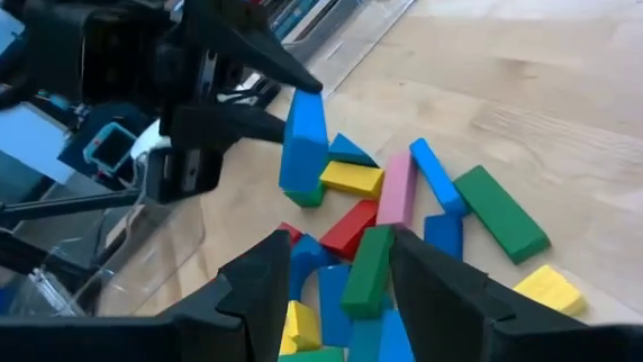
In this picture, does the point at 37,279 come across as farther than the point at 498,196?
Yes

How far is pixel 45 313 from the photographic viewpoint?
0.535 metres

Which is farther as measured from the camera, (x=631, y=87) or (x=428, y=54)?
(x=428, y=54)

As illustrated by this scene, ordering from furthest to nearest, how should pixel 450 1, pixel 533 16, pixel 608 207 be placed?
pixel 450 1, pixel 533 16, pixel 608 207

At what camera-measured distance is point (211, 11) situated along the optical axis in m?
0.187

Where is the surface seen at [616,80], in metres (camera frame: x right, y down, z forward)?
(0.205, -0.070, 0.258)

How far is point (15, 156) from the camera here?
3.717 meters

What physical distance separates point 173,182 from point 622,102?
30.2 cm

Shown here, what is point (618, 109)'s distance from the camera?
9.64 inches

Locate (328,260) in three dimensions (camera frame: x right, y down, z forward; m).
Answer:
(0.006, 0.067, 0.308)

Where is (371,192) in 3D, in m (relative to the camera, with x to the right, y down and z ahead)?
(0.044, 0.011, 0.327)

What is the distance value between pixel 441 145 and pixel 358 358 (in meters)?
0.188

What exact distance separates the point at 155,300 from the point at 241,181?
0.198 metres

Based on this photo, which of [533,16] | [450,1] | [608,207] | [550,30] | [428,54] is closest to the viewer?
[608,207]

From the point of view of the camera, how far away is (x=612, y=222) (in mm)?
211

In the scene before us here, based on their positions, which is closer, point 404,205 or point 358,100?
point 404,205

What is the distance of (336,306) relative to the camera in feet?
0.920

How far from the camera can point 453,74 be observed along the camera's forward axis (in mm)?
368

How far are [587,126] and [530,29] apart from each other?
0.132 meters

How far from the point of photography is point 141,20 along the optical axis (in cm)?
20.2

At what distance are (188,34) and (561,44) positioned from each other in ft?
0.967

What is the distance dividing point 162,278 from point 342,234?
0.324m

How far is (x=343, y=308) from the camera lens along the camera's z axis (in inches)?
10.07
